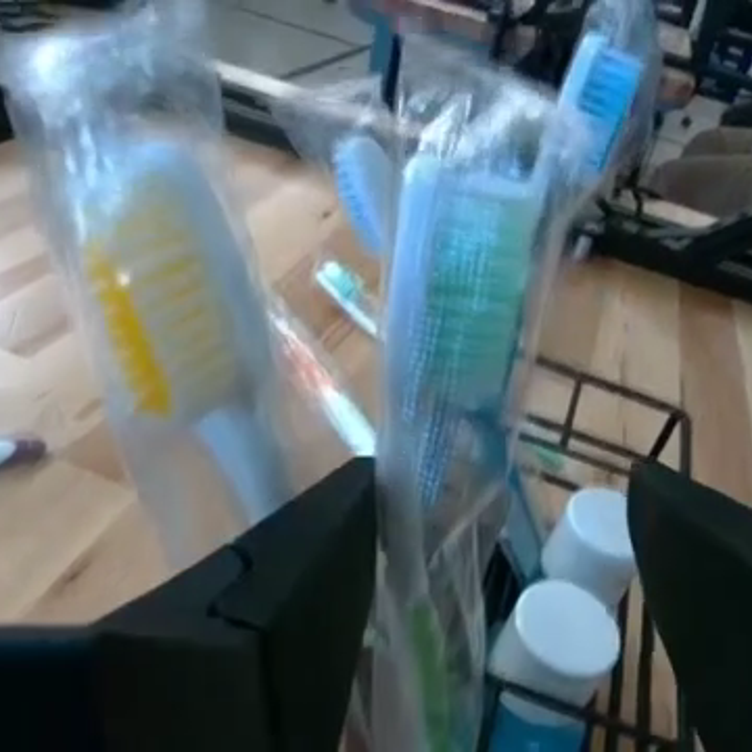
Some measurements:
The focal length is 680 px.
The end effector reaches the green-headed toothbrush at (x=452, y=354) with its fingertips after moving 0.9cm to the left, 2.5cm up and 0.2cm back.
